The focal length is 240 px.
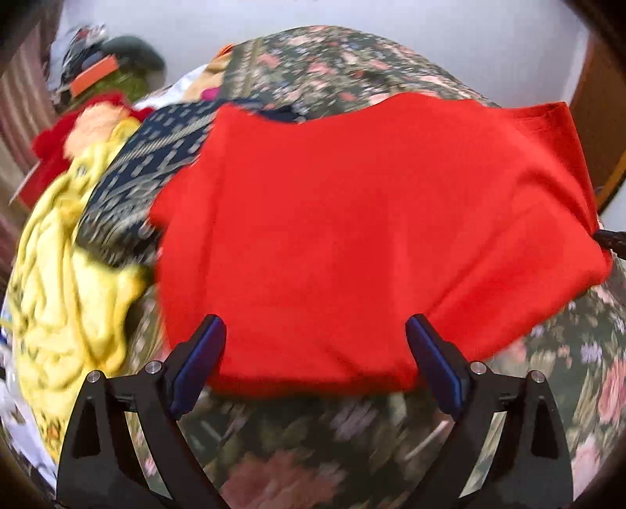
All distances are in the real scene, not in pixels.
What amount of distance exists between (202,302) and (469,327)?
0.138 metres

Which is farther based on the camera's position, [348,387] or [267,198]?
[267,198]

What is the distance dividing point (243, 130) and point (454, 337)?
224mm

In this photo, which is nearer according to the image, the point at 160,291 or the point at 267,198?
the point at 160,291

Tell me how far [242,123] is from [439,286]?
0.211 meters

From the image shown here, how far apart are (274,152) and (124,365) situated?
229 mm

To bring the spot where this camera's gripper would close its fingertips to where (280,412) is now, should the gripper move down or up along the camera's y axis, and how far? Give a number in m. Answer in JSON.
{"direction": "down", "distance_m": 0.049}

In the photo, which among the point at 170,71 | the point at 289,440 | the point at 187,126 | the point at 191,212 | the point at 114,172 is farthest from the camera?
the point at 170,71

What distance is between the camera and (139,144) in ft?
0.637

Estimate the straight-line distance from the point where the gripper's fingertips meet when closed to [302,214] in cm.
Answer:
5.8

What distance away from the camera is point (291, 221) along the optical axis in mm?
139

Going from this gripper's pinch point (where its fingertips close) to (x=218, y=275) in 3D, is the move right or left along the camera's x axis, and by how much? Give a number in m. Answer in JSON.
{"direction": "left", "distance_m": 0.050}

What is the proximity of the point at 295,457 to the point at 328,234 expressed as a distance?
0.409 feet

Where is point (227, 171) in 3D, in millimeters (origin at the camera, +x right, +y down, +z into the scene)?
(-63, -58, 161)

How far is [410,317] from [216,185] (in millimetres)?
143

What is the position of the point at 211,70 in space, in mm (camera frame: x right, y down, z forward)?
(-225, -397, 381)

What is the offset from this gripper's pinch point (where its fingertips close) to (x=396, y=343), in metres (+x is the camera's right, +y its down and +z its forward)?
(0.039, 0.008, -0.028)

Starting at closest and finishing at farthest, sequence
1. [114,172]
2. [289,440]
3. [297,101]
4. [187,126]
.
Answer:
[289,440], [114,172], [187,126], [297,101]

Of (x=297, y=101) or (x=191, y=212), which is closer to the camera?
(x=191, y=212)

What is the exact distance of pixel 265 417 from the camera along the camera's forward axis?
0.104 meters

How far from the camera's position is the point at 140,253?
0.548 ft

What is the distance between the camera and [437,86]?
27.8cm

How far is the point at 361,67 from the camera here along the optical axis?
0.387 meters

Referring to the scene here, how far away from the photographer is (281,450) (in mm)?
91

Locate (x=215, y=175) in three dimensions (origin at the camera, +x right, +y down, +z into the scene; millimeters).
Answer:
(-70, -54, 155)

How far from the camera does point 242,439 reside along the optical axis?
3.81 inches

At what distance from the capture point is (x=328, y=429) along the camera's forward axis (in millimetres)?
97
